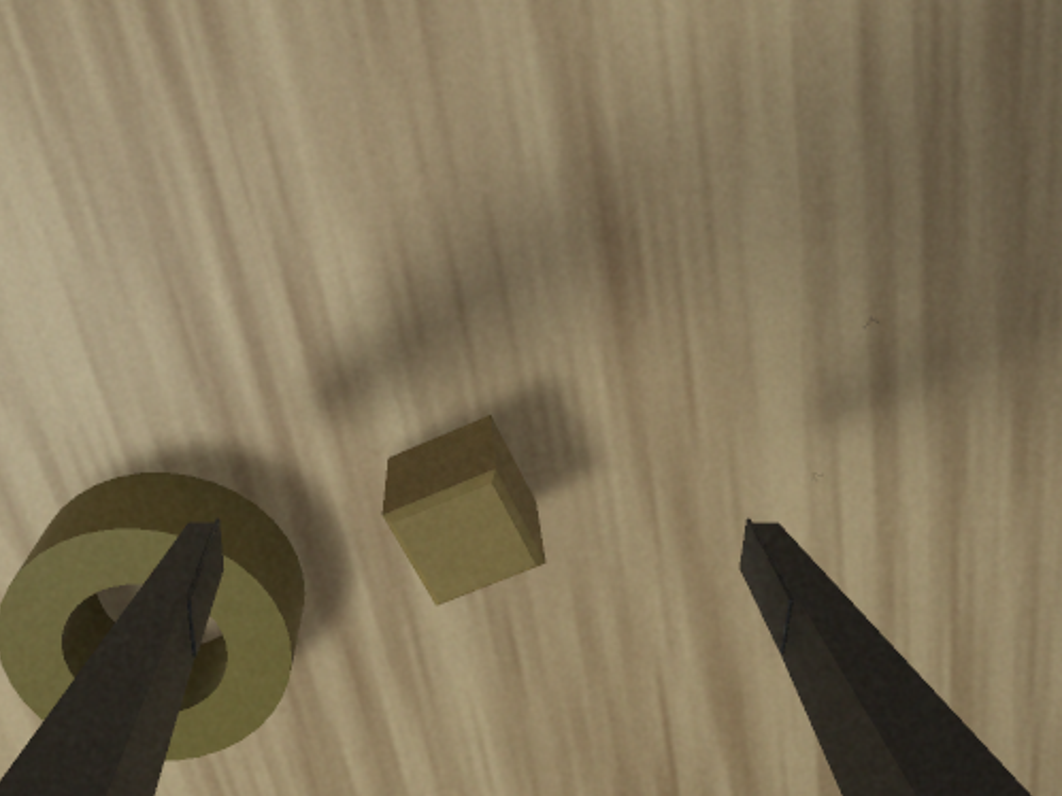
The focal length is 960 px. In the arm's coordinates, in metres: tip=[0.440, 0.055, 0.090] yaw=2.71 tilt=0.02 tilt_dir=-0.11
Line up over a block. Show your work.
Block: at (462, 511)
Where the gripper would land: (482, 519)
Gap right in the image ≈ -0.004 m
Gap up in the image ≈ 0.001 m
Image right, in the arm's axes = (cos(yaw), sin(yaw)) = (cos(2.71), sin(2.71)) = (-0.908, 0.418)
Image up, in the arm's axes = (-sin(yaw), cos(yaw)) = (-0.418, -0.908)
Move = gap right × image right + gap up × image up = -0.004 × (-0.908, 0.418) + 0.001 × (-0.418, -0.908) = (0.003, -0.003) m
New position = tip + move = (0.440, 0.055) + (0.003, -0.003) = (0.443, 0.052) m
Length of the move = √(0.003² + (-0.003)²) = 0.004 m
Lined up before moving (within 0.02 m)? 0.004 < 0.02, so yes
